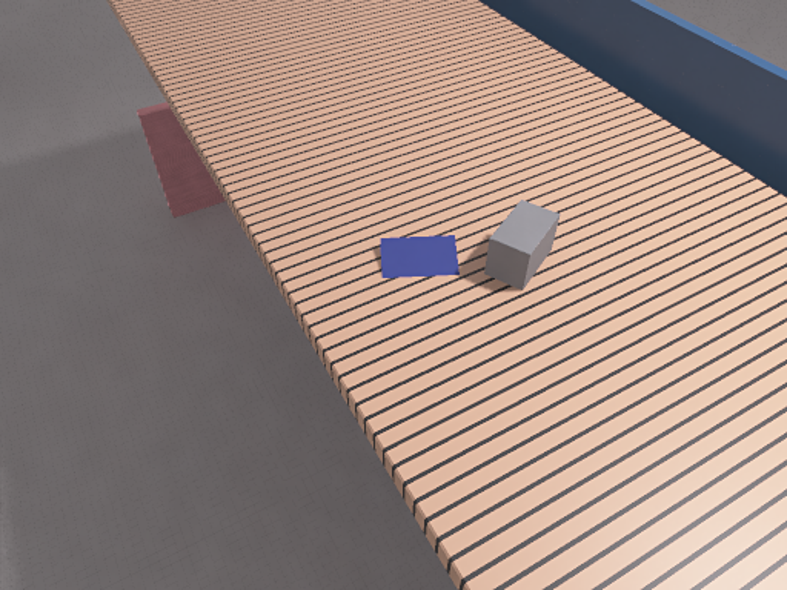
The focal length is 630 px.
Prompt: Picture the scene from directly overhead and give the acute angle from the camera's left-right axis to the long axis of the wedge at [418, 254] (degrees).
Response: About 3 deg.

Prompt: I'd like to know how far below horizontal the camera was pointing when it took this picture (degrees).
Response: About 47 deg.

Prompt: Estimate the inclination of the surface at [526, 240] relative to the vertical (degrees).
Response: About 89 deg.

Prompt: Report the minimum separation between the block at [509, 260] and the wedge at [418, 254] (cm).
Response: About 2.8 cm.

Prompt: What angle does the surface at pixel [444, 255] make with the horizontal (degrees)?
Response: About 15 deg.

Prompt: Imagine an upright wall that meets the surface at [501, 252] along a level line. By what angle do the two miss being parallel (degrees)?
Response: About 1 deg.

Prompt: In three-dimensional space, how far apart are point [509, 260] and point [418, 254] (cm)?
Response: About 10.7 cm.

